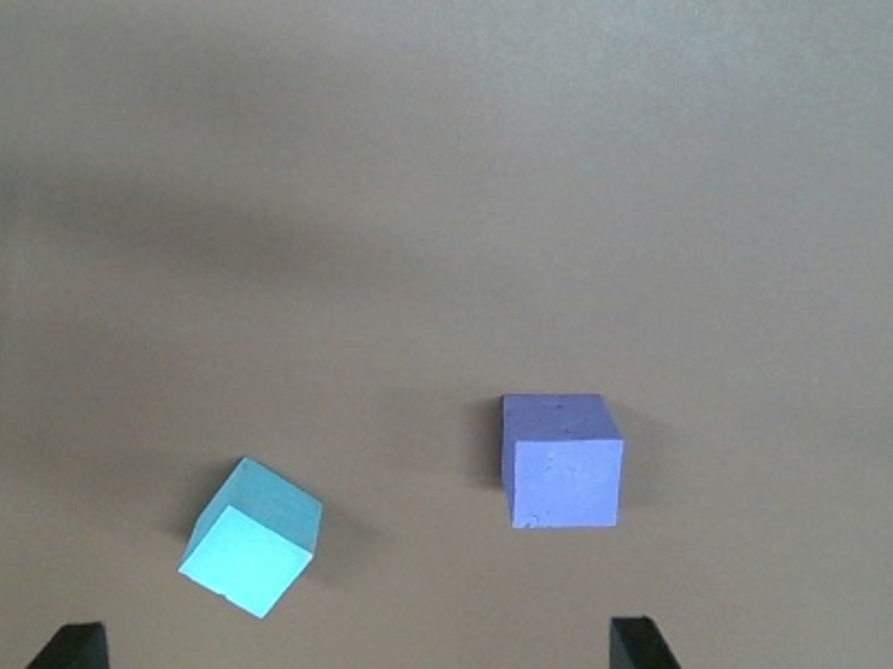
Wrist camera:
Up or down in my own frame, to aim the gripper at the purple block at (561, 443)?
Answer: down
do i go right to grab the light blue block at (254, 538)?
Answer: Nope
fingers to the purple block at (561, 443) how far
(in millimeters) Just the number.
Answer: 334
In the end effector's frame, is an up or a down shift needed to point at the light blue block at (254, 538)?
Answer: down
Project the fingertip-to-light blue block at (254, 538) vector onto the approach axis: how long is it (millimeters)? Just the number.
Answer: 333
